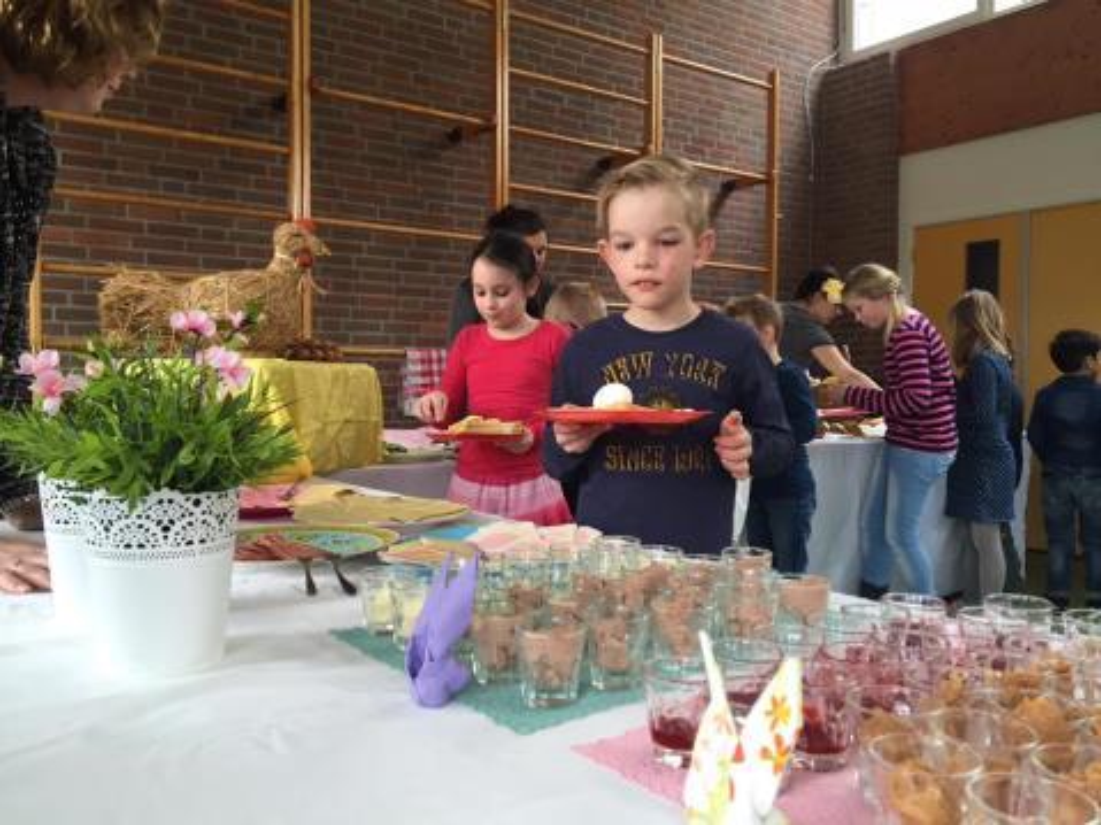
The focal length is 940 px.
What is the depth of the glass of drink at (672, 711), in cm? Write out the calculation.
Endpoints: (674, 659), (680, 767)
Physical span ≈ 8.7 cm
Span in the image = √((680 − 674)² + (767 − 659)²) = 108 px
Depth = focal length × physical span / span in the image = 940 × 8.7 / 108 = 75.7 cm
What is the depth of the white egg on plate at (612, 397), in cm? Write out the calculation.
Endpoints: (593, 397), (633, 397)
Physical span ≈ 7.2 cm
Span in the image = 633 − 593 = 40 px
Depth = focal length × physical span / span in the image = 940 × 7.2 / 40 = 169.2 cm
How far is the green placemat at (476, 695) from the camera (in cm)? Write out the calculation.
Endpoints: (332, 633), (640, 699)
Physical span ≈ 29.2 cm
Span in the image = √((640 − 332)² + (699 − 633)²) = 315 px
Depth = focal length × physical span / span in the image = 940 × 29.2 / 315 = 87.1 cm
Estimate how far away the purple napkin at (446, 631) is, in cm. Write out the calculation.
Endpoints: (446, 560), (437, 707)
Physical span ≈ 14.0 cm
Span in the image = √((446 − 437)² + (707 − 560)²) = 147 px
Depth = focal length × physical span / span in the image = 940 × 14.0 / 147 = 89.5 cm
